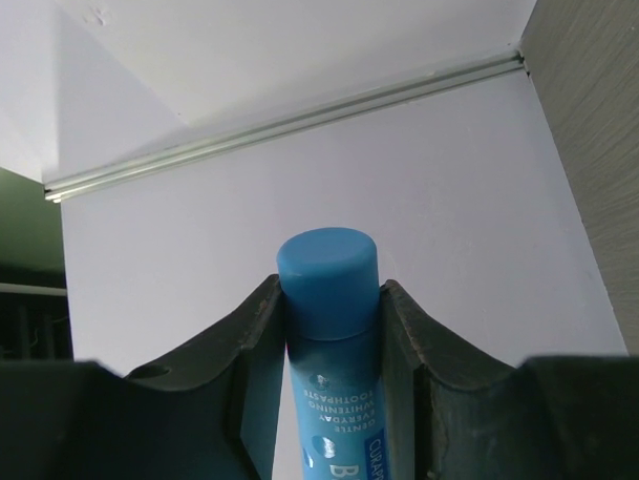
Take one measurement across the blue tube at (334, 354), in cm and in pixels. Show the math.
Actual span ≈ 2.6 cm
Endpoints: (290, 358), (378, 352)
Span in the image = √((378 − 290)² + (358 − 352)²) = 88 px
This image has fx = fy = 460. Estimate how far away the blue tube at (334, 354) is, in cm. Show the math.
Distance = focal length × actual span ÷ span in the image = 460 × 2.6 ÷ 88 = 13.6 cm
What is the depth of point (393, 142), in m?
0.85
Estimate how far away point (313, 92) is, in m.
0.80
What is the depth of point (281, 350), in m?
0.13
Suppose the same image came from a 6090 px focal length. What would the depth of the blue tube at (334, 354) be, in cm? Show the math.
Distance = focal length × actual span ÷ span in the image = 6090 × 2.6 ÷ 88 = 179.9 cm
